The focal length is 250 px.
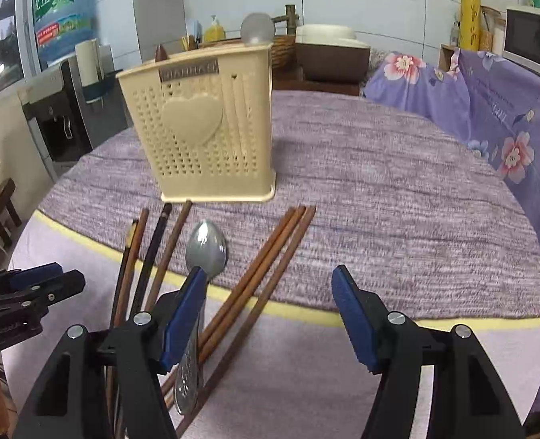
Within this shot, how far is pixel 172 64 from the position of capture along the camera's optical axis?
158 mm

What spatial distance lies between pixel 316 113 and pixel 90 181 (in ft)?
1.398

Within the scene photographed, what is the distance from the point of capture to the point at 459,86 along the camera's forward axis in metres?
0.577

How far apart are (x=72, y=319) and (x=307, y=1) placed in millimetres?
1276

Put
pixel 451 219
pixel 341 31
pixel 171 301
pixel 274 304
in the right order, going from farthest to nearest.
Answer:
pixel 341 31
pixel 451 219
pixel 274 304
pixel 171 301

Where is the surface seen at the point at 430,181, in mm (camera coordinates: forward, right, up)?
(265, 206, 46)

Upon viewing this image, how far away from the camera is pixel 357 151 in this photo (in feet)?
1.065

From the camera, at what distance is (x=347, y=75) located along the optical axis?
612 millimetres

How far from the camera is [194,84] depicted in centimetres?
17.2

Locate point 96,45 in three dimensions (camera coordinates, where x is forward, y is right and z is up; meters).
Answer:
(0.519, -0.592, 0.579)

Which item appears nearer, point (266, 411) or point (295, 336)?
point (266, 411)

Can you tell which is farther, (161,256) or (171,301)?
(161,256)

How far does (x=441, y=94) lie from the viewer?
552 mm

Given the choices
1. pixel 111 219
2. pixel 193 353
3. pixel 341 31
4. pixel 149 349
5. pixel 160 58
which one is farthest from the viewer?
pixel 341 31

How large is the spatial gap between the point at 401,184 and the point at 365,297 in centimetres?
22.3

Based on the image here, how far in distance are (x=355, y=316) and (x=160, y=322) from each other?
7.2 cm

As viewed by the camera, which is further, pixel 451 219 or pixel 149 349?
pixel 451 219

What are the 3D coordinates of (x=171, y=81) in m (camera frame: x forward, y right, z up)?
(0.169, -0.082, 0.113)

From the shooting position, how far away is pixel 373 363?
6.4cm

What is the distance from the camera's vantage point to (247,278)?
0.190 meters

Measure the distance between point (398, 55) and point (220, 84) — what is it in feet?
2.368

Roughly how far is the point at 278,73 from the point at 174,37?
0.606m

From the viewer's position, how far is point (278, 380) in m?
0.134
